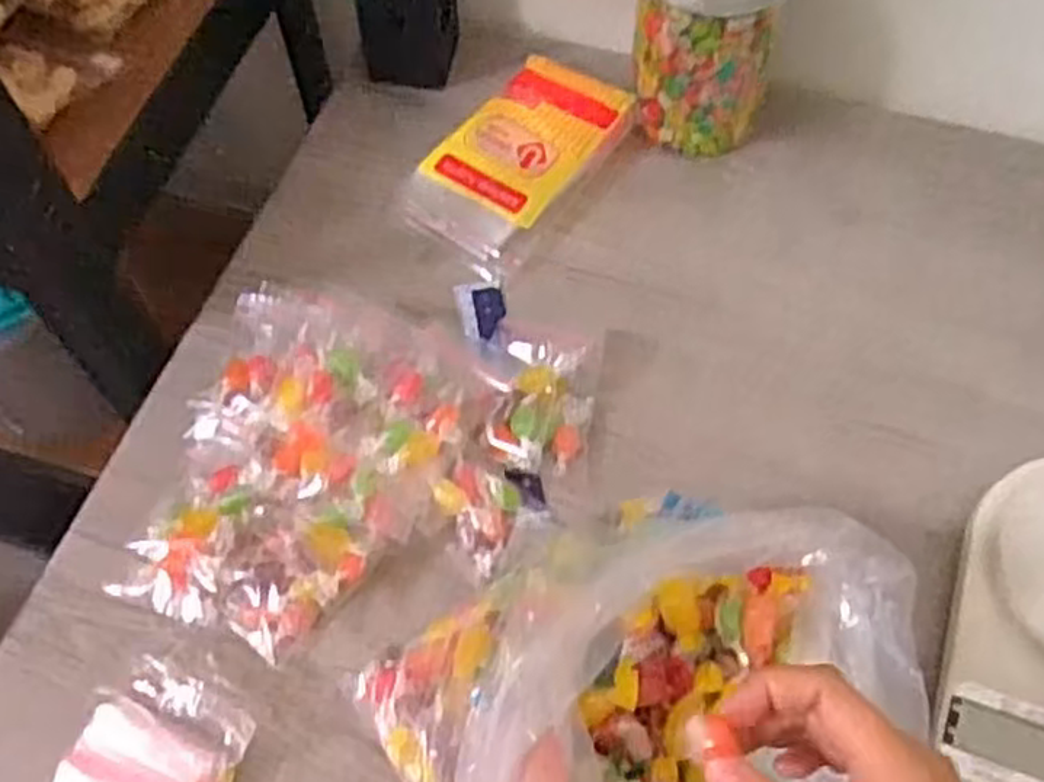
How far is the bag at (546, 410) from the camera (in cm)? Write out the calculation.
Edge pixels: (539, 334), (538, 473)
Physical size ≈ 7.7 cm
Size in pixels = sqrt((539 - 538)^2 + (473 - 334)^2) = 139 px
Focal length ≈ 990 px
Depth = focal length * physical size / size in pixels = 990 * 7.7 / 139 = 54.8 cm
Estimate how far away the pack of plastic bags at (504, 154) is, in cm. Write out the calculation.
Edge pixels: (624, 89), (478, 273)
Physical size ≈ 15.0 cm
Size in pixels = sqrt((624 - 478)^2 + (273 - 89)^2) = 235 px
Depth = focal length * physical size / size in pixels = 990 * 15.0 / 235 = 63.2 cm
